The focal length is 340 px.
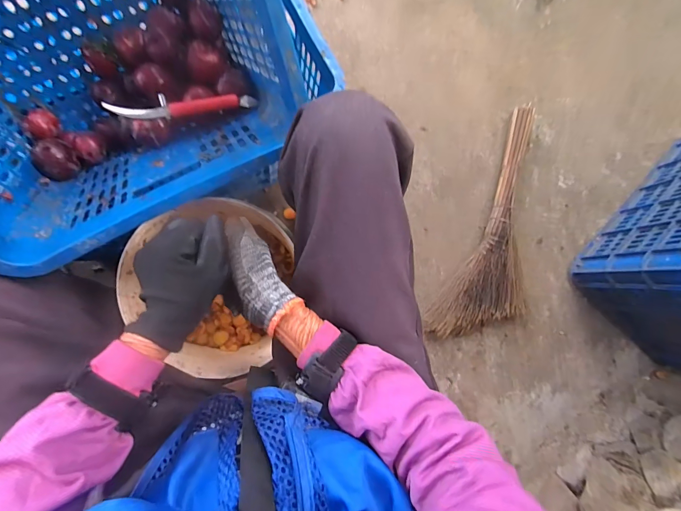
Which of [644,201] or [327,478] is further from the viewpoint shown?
[644,201]

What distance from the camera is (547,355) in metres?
0.851

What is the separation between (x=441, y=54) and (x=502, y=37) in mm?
180

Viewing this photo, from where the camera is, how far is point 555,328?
85.4 centimetres

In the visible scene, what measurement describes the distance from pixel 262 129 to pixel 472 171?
57.0 cm

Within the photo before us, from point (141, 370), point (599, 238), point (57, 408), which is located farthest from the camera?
point (599, 238)

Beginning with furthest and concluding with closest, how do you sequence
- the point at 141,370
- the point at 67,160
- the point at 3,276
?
the point at 67,160
the point at 3,276
the point at 141,370

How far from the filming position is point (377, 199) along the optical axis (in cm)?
31.8

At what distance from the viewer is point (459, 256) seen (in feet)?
2.638

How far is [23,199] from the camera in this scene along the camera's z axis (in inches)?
16.56

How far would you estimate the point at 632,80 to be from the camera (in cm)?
92.6

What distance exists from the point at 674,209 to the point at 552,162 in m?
0.268

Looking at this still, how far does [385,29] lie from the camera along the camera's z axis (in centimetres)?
83.5

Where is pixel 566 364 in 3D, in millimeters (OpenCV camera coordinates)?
(566, 273, 853)

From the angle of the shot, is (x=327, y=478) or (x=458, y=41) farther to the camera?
(x=458, y=41)

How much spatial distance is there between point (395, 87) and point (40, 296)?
80.3 cm

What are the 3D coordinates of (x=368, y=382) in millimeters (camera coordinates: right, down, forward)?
(26, 118, 317)

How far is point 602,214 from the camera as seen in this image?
2.909 feet

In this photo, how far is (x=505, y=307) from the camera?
78.5cm

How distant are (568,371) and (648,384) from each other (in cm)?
19.5

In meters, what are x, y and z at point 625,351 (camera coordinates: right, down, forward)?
(0.730, 0.247, 0.872)

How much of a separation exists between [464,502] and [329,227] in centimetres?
24.4

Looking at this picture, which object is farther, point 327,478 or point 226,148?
point 226,148
